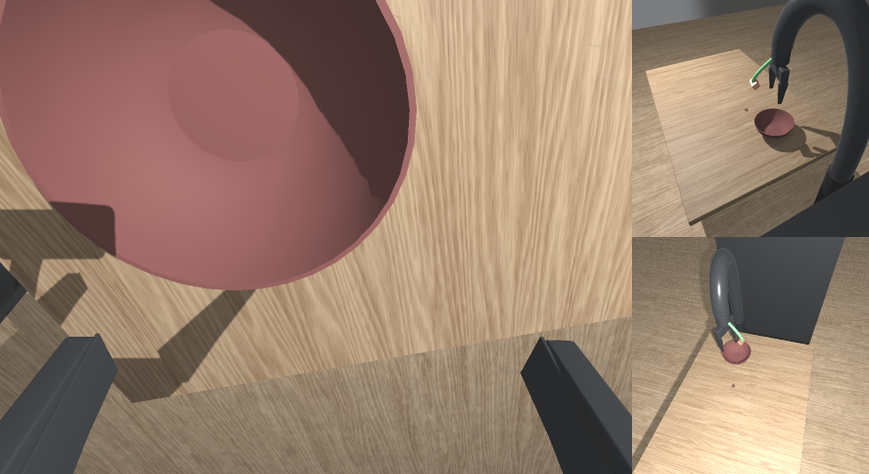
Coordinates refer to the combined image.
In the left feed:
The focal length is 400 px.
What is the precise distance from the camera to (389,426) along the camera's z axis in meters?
1.803

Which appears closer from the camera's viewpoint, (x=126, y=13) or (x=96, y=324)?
(x=126, y=13)

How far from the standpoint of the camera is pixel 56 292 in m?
0.311

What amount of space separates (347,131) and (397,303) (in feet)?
0.531

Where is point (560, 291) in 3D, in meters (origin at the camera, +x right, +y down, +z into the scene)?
(0.195, 0.044, 0.319)

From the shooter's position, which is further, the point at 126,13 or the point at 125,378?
the point at 125,378

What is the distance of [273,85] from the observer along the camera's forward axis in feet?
0.718

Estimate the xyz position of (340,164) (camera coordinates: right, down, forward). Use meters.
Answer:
(0.014, -0.041, 0.225)

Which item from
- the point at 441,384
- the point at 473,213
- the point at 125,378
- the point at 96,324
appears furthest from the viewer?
the point at 441,384

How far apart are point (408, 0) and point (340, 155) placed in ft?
0.273

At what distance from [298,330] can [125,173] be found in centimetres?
18.9

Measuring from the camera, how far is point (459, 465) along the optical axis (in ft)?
6.666

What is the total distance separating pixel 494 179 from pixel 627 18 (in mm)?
103

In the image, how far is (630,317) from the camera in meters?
1.410

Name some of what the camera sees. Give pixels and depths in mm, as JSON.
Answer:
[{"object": "bowl", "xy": [212, 128], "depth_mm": 232}]

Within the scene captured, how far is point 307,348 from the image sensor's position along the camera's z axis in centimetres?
35.5

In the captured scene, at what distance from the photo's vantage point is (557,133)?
24.1 centimetres

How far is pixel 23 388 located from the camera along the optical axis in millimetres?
1597
